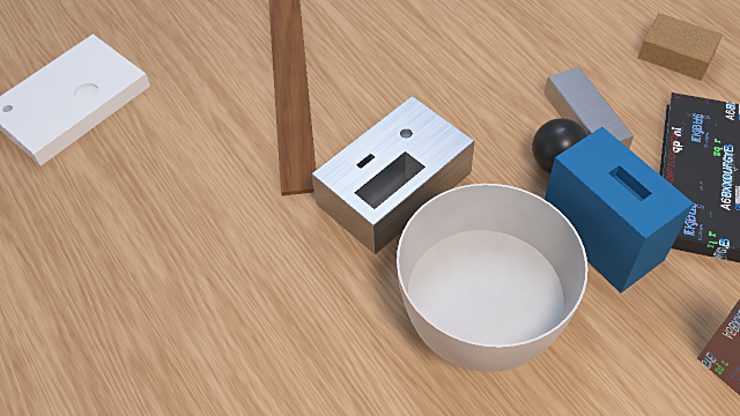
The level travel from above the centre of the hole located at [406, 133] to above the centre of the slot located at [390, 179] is 40 mm.
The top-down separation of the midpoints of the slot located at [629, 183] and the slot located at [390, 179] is 147 mm.
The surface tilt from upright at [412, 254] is 10 deg.
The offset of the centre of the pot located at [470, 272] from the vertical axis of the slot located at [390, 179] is 93 mm.
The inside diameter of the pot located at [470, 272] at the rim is 109 mm.
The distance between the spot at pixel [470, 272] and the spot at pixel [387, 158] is 93 mm.
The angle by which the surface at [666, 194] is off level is 0 deg.
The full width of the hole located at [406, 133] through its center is 9 mm.
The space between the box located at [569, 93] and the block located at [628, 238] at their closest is 22 mm.
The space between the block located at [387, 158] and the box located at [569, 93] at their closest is 84 mm.
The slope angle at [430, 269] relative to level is 0 deg.
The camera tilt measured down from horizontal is 56 deg.
